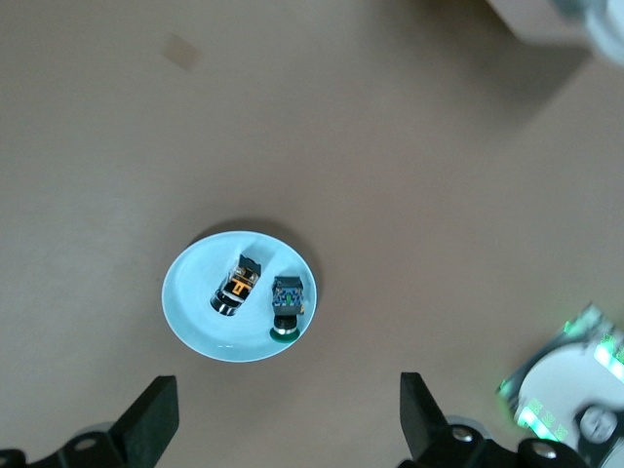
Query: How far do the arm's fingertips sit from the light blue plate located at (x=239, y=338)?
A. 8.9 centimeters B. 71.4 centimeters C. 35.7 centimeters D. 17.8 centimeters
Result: C
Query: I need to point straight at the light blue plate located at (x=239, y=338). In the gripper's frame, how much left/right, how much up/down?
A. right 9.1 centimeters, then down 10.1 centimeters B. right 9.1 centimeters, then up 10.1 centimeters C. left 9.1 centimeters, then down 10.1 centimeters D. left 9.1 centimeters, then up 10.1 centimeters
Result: C
